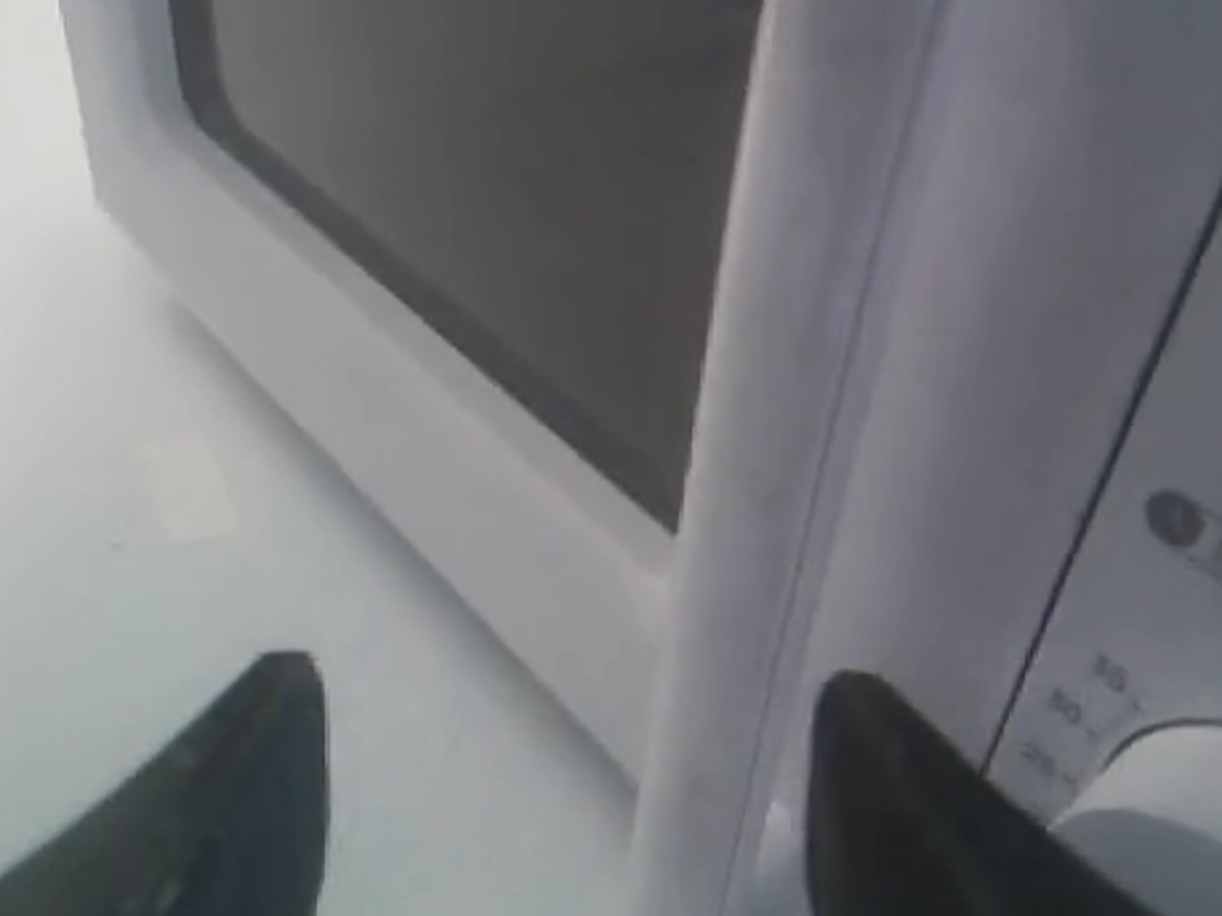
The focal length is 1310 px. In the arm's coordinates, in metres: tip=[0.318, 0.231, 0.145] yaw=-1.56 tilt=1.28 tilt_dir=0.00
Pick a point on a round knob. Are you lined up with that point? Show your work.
Round knob: pixel (1220, 826)
Spot straight below the gripper: below the picture
Offset right in the picture ≈ 0.073 m
Offset up in the picture ≈ 0.012 m
Picture right, in the arm's axes = (cos(yaw), sin(yaw)) = (cos(-1.56), sin(-1.56)) = (0.011, -1.000)
Picture up, in the arm's axes = (-sin(yaw), cos(yaw)) = (1.000, 0.011)
Move = offset right × picture right + offset up × picture up = 0.073 × (0.011, -1.000) + 0.012 × (1.000, 0.011) = (0.013, -0.073) m
Goal = tip + move = (0.318, 0.231) + (0.013, -0.073) = (0.331, 0.158) m
Length of the move = √(0.013² + (-0.073)²) = 0.074 m
Lined up (within 0.02 m)? 0.074 ≥ 0.02, so no
